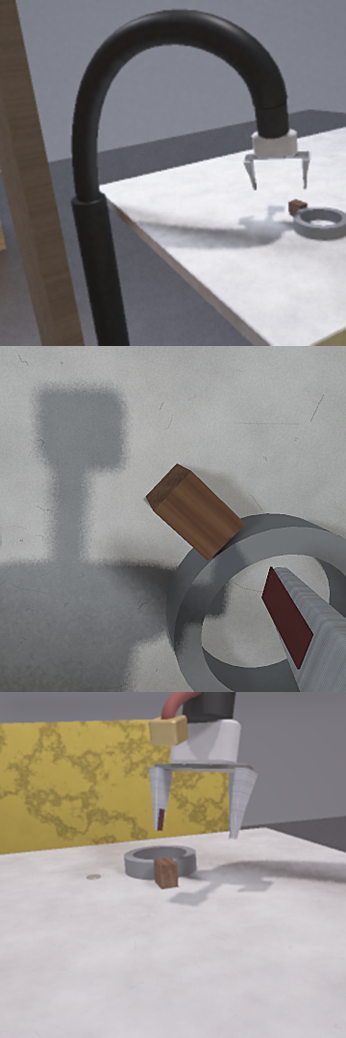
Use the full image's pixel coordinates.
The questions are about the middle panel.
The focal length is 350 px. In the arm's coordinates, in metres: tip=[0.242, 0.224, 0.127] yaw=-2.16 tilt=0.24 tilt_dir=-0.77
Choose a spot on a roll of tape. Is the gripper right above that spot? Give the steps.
Roll of tape: at (243, 550)
Going straight down, the gripper lands at: (111, 524)
Offset right in the picture ~ 0.056 m
Offset up in the picture ~ -0.003 m
Picture right, in the arm's axes = (cos(yaw), sin(yaw)) = (cos(-2.16), sin(-2.16)) = (-0.556, -0.831)
Picture up, in the arm's axes = (-sin(yaw), cos(yaw)) = (0.831, -0.556)
Move = offset right * picture right + offset up * picture up = 0.056 * (-0.556, -0.831) + (-0.003) * (0.831, -0.556) = (-0.034, -0.045) m
Goal = tip + move = (0.242, 0.224) + (-0.034, -0.045) = (0.208, 0.179) m
Length of the move = sqrt((-0.034)**2 + (-0.045)**2) = 0.056 m
Lined up (within 0.02 m)? 0.056 >= 0.02, so no
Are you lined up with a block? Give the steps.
Block: at (193, 511)
Going straight down, the gripper lands at: (111, 524)
Offset right in the picture ~ 0.032 m
Offset up in the picture ~ 0.014 m
Picture right, in the arm's axes = (cos(yaw), sin(yaw)) = (cos(-2.16), sin(-2.16)) = (-0.556, -0.831)
Picture up, in the arm's axes = (-sin(yaw), cos(yaw)) = (0.831, -0.556)
Move = offset right * picture right + offset up * picture up = 0.032 * (-0.556, -0.831) + 0.014 * (0.831, -0.556) = (-0.006, -0.034) m
Goal = tip + move = (0.242, 0.224) + (-0.006, -0.034) = (0.236, 0.190) m
Length of the move = sqrt((-0.006)**2 + (-0.034)**2) = 0.035 m
Lined up (within 0.02 m)? 0.035 >= 0.02, so no
